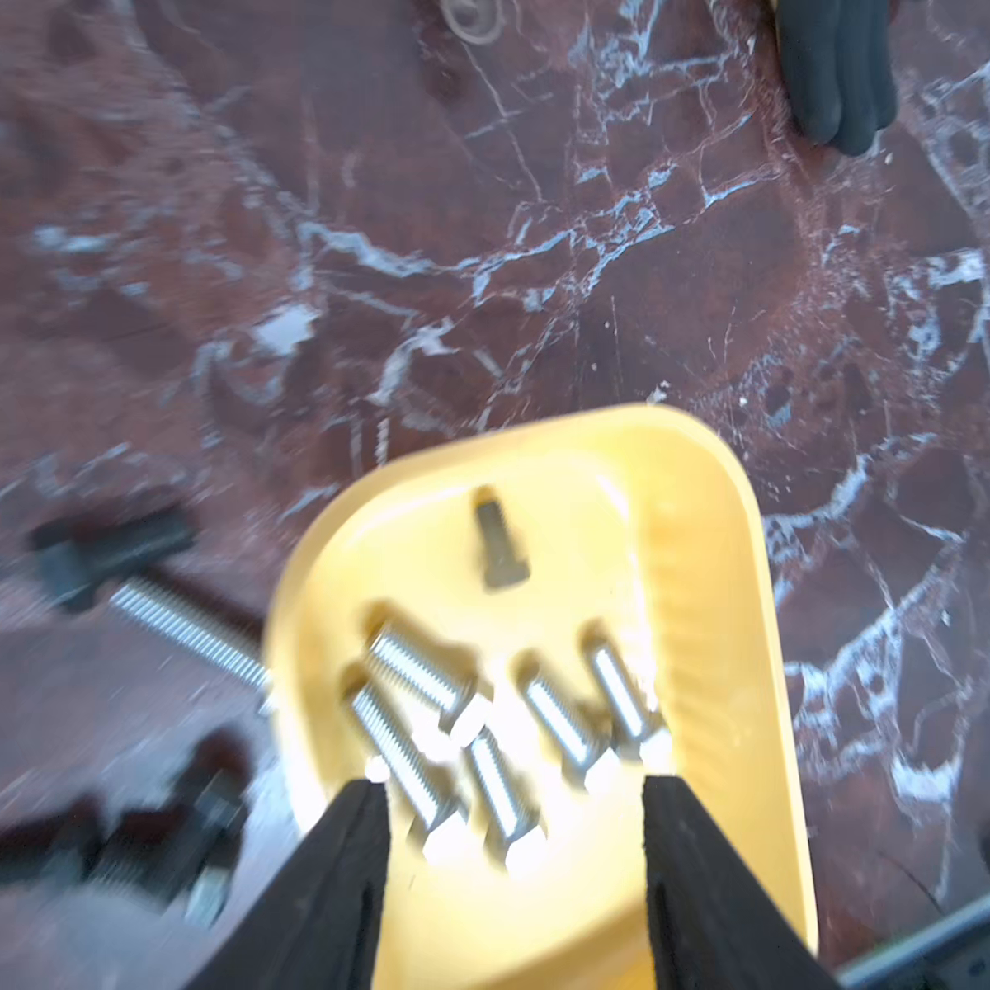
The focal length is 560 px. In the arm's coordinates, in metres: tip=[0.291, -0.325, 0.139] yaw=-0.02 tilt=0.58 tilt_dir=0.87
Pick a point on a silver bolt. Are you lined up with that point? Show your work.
Silver bolt: at (398, 654)
Spot straight below the gripper: (394, 632)
Offset right in the image ≈ 0.001 m
Offset up in the image ≈ -0.007 m
Image right, in the arm's axes = (cos(yaw), sin(yaw)) = (cos(-0.02), sin(-0.02)) = (1.000, -0.020)
Image up, in the arm's axes = (-sin(yaw), cos(yaw)) = (0.020, 1.000)
Move = offset right × image right + offset up × image up = 0.001 × (1.000, -0.020) + (-0.007) × (0.020, 1.000) = (0.001, -0.007) m
Target = tip + move = (0.291, -0.325) + (0.001, -0.007) = (0.292, -0.332) m
Distance to move = √(0.001² + (-0.007)²) = 0.007 m
Lined up (within 0.02 m)? 0.007 < 0.02, so yes
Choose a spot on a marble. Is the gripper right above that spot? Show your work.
Marble: at (134, 256)
Spot straight below the gripper: (394, 632)
Offset right in the image ≈ -0.080 m
Offset up in the image ≈ 0.120 m
Image right, in the arm's axes = (cos(yaw), sin(yaw)) = (cos(-0.02), sin(-0.02)) = (1.000, -0.020)
Image up, in the arm's axes = (-sin(yaw), cos(yaw)) = (0.020, 1.000)
Move = offset right × image right + offset up × image up = -0.080 × (1.000, -0.020) + 0.120 × (0.020, 1.000) = (-0.078, 0.122) m
Target = tip + move = (0.291, -0.325) + (-0.078, 0.122) = (0.213, -0.203) m
Distance to move = √((-0.078)² + 0.122²) = 0.145 m
Lined up (within 0.02 m)? 0.145 ≥ 0.02, so no
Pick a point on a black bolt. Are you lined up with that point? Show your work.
Black bolt: at (85, 562)
Spot straight below the gripper: (394, 632)
Offset right in the image ≈ -0.091 m
Offset up in the image ≈ 0.030 m
Image right, in the arm's axes = (cos(yaw), sin(yaw)) = (cos(-0.02), sin(-0.02)) = (1.000, -0.020)
Image up, in the arm's axes = (-sin(yaw), cos(yaw)) = (0.020, 1.000)
Move = offset right × image right + offset up × image up = -0.091 × (1.000, -0.020) + 0.030 × (0.020, 1.000) = (-0.090, 0.032) m
Target = tip + move = (0.291, -0.325) + (-0.090, 0.032) = (0.201, -0.293) m
Distance to move = √((-0.090)² + 0.032²) = 0.096 m
Lined up (within 0.02 m)? 0.096 ≥ 0.02, so no
